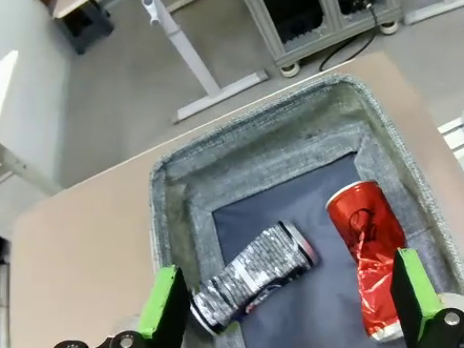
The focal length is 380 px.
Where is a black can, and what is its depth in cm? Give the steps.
Pixel: (253, 274)
Edges: (193, 316), (304, 237)
Size in pixels = √((304 − 193)² + (316 − 237)²) = 136 px
Physical size ≈ 12.2 cm
Distance from the camera = focal length × physical size ÷ size in pixels = 380 × 12.2 ÷ 136 = 34.1 cm
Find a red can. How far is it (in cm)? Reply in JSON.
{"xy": [371, 254], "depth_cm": 26.7}
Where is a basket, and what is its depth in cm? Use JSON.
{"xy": [172, 213], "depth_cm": 37.1}
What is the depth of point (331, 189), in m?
0.365
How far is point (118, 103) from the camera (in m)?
2.076
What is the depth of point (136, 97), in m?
2.031
